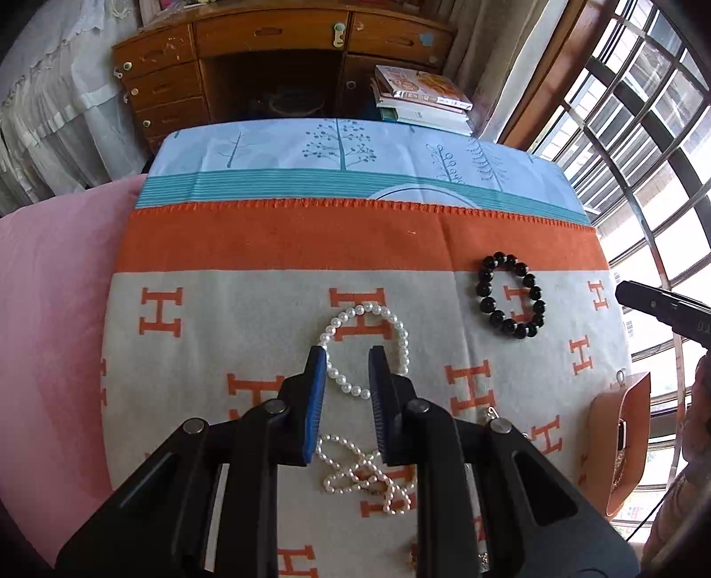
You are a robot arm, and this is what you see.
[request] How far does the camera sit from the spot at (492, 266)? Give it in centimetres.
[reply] around 24.2 cm
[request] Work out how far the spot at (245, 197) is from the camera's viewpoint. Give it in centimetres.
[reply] around 24.9 cm
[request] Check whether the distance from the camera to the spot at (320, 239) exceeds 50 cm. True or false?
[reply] false
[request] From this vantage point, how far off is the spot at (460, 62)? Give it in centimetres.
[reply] around 62.0 cm
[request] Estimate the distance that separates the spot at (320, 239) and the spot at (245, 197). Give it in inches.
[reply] around 3.5 in
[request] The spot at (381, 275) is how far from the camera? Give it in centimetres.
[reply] around 23.3 cm
